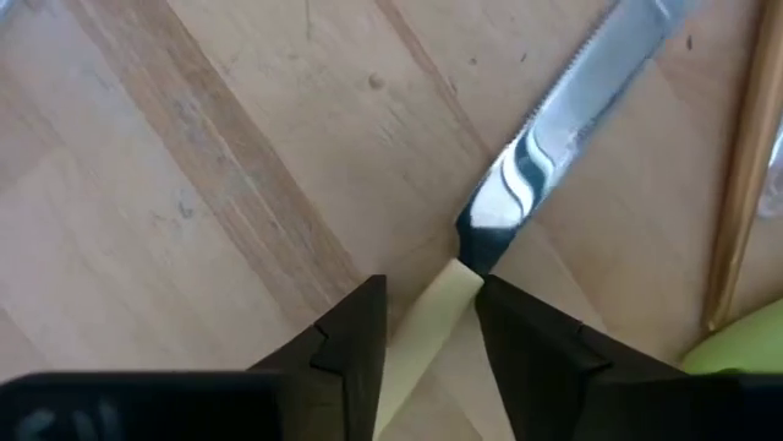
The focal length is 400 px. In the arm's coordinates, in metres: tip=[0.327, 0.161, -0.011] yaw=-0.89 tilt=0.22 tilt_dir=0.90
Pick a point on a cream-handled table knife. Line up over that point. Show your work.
Cream-handled table knife: pixel (526, 184)
Going straight down, the gripper lands at: (432, 289)
Error right in the picture ≈ 0.020 m
Error up in the picture ≈ 0.030 m
Picture right, in the arm's axes = (cos(yaw), sin(yaw)) = (cos(-0.89), sin(-0.89)) = (0.629, -0.777)
Picture up, in the arm's axes = (-sin(yaw), cos(yaw)) = (0.777, 0.629)
Move = error right * picture right + error up * picture up = 0.020 * (0.629, -0.777) + 0.030 * (0.777, 0.629) = (0.036, 0.003) m
Target = tip + move = (0.327, 0.161) + (0.036, 0.003) = (0.363, 0.164) m
Length of the move = sqrt(0.036^2 + 0.003^2) = 0.036 m
Already lined up (within 0.02 m)? 0.036 >= 0.02, so no
